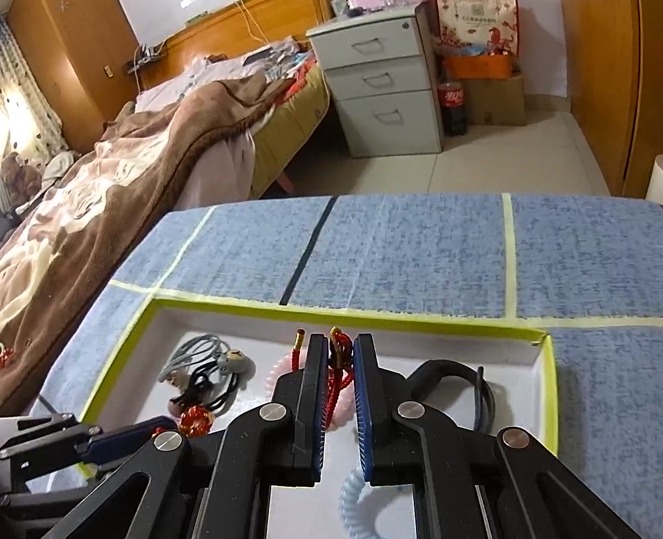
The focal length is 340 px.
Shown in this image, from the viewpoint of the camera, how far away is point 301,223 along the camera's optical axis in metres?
0.301

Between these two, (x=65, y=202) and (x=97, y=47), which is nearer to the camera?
(x=65, y=202)

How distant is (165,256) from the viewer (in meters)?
0.345

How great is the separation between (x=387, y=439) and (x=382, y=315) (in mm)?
104

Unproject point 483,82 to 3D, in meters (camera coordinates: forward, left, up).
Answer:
(1.123, -0.615, 0.756)

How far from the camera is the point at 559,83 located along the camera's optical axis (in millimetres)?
1129

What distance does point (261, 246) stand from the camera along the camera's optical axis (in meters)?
0.299

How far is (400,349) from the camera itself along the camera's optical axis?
0.592ft

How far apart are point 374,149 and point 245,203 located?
3.501 feet

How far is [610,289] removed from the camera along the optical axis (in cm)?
16.1

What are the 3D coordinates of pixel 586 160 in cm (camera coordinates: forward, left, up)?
(95.7, -95.5, 40.3)

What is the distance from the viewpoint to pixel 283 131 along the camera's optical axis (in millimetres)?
999

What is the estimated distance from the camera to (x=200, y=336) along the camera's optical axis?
242 mm

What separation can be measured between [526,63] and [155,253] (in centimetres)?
162.0

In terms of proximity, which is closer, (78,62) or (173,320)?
(173,320)

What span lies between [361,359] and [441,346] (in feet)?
0.270

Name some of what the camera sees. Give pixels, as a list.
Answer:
- red cord (340, 370)

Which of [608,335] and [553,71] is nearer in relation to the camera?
[608,335]
